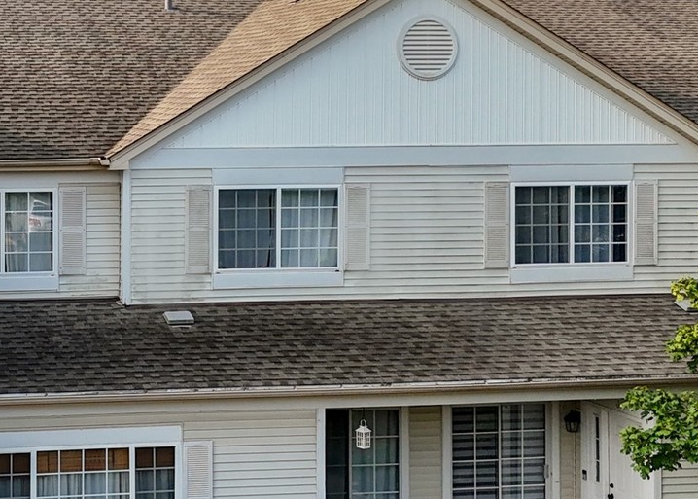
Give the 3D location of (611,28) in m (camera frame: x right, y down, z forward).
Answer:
(4.29, -3.62, 23.18)

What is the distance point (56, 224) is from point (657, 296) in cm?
840

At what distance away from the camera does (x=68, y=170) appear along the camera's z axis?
58.7 feet

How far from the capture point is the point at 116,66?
20.2 metres

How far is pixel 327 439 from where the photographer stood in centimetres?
1865

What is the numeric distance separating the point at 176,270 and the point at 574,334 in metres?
5.29

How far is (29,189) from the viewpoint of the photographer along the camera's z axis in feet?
58.5

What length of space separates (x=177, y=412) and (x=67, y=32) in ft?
24.7

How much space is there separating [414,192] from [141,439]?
5250 millimetres

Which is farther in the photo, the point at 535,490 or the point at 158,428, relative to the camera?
the point at 535,490

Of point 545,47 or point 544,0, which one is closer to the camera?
point 545,47

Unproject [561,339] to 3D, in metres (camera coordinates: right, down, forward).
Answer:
(2.74, 1.18, 18.12)

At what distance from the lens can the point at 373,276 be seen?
18.6 metres

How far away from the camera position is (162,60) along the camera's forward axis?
20552 mm

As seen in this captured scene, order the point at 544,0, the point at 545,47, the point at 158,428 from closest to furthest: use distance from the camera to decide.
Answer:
the point at 158,428 → the point at 545,47 → the point at 544,0

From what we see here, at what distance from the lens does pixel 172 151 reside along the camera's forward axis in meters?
17.8

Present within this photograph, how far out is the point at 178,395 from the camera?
15832 mm

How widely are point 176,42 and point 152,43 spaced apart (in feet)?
1.28

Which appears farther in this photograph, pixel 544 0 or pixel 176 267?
pixel 544 0

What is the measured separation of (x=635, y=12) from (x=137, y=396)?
492 inches

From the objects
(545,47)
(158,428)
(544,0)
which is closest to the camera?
(158,428)

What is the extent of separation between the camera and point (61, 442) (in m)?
15.7

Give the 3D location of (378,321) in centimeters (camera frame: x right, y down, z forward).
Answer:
(38, 94, 1800)
